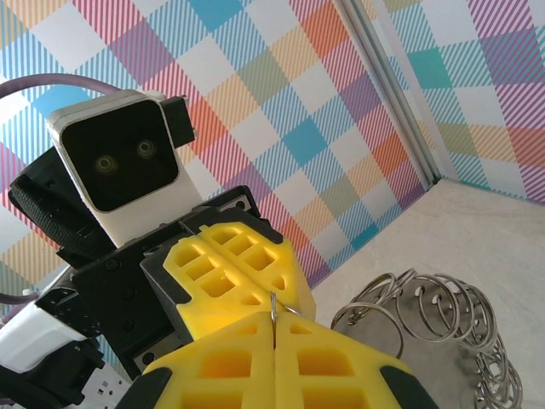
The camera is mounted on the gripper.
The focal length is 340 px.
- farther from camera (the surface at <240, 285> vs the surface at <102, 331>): surface at <102, 331>
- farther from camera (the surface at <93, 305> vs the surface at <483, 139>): surface at <483, 139>
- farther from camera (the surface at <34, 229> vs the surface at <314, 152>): surface at <314, 152>
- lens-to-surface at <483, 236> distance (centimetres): 67
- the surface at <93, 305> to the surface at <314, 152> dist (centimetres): 70
